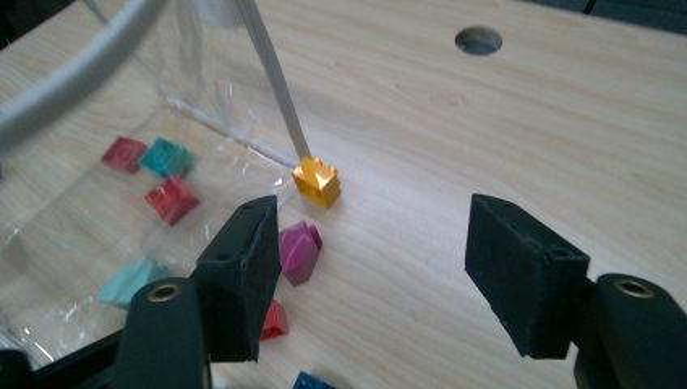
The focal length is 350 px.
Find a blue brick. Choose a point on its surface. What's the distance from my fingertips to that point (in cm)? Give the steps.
Where the fingertips would meet: at (370, 215), depth ≈ 11.2 cm
Blue brick: at (166, 159), depth ≈ 32.0 cm
Forward = object depth - fingertip depth = 32.0 - 11.2 = 20.8 cm
Right of the fingertips ≈ -17.0 cm
Down from the fingertips ≈ -3.8 cm
Total distance = √(forward² + right² + down²) = √(20.8² + (-17.0)² + (-3.8)²) = 27.1 cm
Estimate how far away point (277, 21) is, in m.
0.435
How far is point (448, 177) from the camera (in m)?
0.298
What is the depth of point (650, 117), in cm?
30.8
